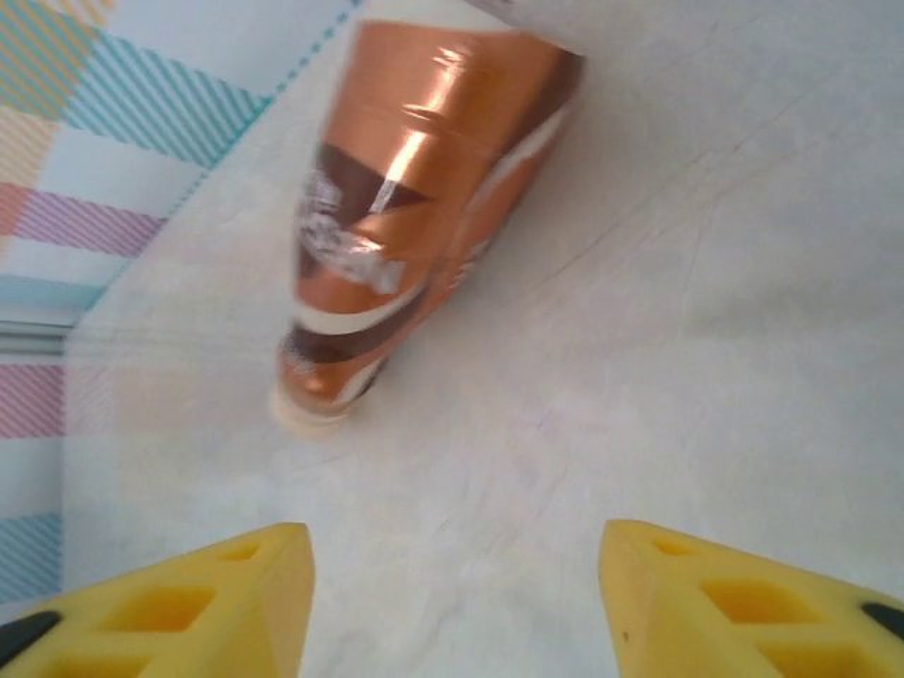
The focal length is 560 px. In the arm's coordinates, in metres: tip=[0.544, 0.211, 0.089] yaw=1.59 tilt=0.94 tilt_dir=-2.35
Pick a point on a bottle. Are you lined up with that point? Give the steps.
Bottle: at (454, 102)
Spot straight below the gripper: (643, 506)
Error right in the picture: about -0.012 m
Error up in the picture: about 0.094 m
Picture right, in the arm's axes = (cos(yaw), sin(yaw)) = (cos(1.59), sin(1.59)) = (-0.019, 1.000)
Picture up, in the arm's axes = (-sin(yaw), cos(yaw)) = (-1.000, -0.019)
Move = error right * picture right + error up * picture up = -0.012 * (-0.019, 1.000) + 0.094 * (-1.000, -0.019) = (-0.094, -0.014) m
New position = tip + move = (0.544, 0.211) + (-0.094, -0.014) = (0.450, 0.197) m
Distance to move = sqrt((-0.094)^2 + (-0.014)^2) = 0.095 m
Lined up (within 0.02 m)? 0.095 >= 0.02, so no
